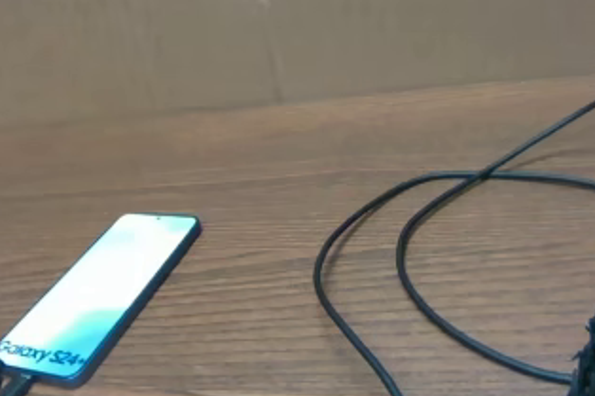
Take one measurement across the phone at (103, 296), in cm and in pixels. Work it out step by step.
Actual size ≈ 15.5 cm
Edge pixels: (30, 374), (180, 216)
Size in the image = √((180 − 30)² + (374 − 216)²) = 218 px
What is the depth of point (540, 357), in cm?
30.9
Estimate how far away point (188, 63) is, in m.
0.668
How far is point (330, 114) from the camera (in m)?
0.611
